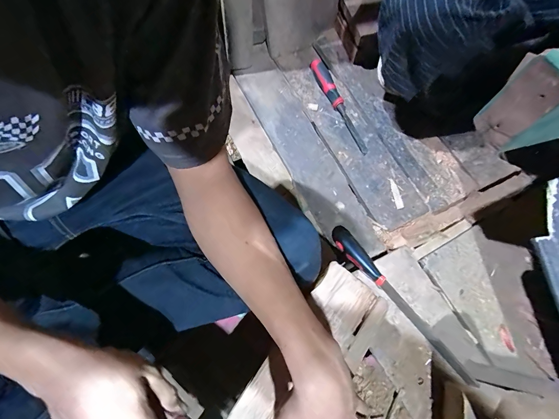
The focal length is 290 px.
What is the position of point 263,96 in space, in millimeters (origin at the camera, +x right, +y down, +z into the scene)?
(-35, -251, 639)

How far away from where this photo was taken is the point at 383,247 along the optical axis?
52.4cm

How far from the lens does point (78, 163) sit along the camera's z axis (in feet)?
0.992

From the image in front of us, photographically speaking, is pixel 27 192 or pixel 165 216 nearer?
pixel 27 192

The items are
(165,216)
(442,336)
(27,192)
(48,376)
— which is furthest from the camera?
(442,336)

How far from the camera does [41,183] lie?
0.287 m

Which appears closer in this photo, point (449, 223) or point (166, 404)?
point (166, 404)

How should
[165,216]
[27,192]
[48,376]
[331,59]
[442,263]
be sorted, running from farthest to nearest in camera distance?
[331,59] > [442,263] > [165,216] > [27,192] > [48,376]

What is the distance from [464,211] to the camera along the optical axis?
22.03 inches

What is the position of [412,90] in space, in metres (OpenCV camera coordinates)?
(0.253, -0.226, 0.545)

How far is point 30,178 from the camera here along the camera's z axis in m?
0.271

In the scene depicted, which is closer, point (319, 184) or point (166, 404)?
point (166, 404)

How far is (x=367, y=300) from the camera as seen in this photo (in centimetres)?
38.3

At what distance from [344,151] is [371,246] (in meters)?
0.210

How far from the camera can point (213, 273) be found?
35.3 centimetres

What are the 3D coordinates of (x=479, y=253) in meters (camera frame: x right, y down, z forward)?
(0.369, 0.081, 0.528)

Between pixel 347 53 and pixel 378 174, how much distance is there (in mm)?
335

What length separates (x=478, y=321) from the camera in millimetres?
492

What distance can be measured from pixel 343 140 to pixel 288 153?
5.00 inches

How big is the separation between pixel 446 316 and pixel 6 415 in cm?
62.2

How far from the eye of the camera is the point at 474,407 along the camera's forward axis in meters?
0.372

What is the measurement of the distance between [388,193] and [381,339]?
0.268 m

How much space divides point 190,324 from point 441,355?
1.298 feet
